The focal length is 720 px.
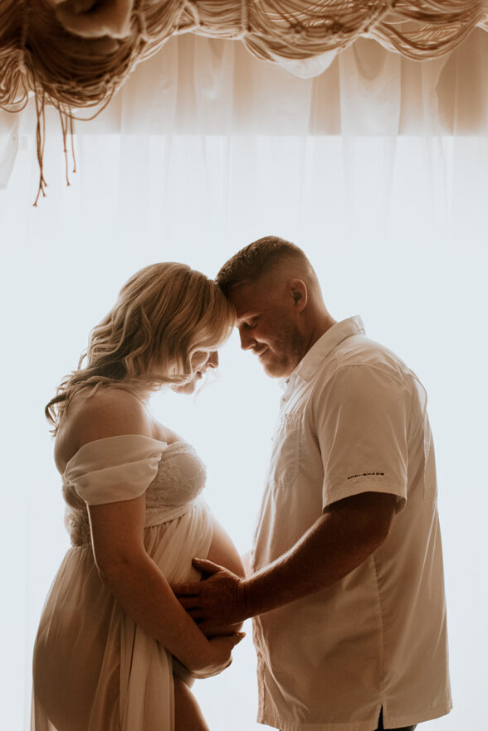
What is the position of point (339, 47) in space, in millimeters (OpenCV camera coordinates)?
(174, -577, 1309)

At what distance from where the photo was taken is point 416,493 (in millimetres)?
1487

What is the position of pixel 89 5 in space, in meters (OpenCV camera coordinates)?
(-0.25, -0.58, 1.16)

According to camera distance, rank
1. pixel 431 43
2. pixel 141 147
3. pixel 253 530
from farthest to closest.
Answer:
pixel 141 147, pixel 253 530, pixel 431 43

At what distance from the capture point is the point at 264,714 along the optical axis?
1.50 meters

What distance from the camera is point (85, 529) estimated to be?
4.76ft

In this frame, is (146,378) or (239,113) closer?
(146,378)

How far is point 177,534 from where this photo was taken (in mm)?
1450

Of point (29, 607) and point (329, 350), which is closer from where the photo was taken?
point (329, 350)

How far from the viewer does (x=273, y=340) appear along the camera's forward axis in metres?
1.65

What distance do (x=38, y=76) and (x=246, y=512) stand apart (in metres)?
1.18

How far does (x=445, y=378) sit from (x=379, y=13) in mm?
976

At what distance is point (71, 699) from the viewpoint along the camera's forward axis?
1.34 meters

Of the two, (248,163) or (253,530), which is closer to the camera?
(253,530)

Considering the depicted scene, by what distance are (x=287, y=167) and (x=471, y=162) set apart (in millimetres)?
498

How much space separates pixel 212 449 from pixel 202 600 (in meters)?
0.57

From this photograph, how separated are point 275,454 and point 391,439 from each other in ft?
0.97

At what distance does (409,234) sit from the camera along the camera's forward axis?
195 cm

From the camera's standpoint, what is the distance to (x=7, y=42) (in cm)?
125

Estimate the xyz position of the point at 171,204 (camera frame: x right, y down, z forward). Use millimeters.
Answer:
(-192, -427, 1908)

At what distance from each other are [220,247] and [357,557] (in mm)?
927

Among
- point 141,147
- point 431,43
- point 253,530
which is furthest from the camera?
point 141,147

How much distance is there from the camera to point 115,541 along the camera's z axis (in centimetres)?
131
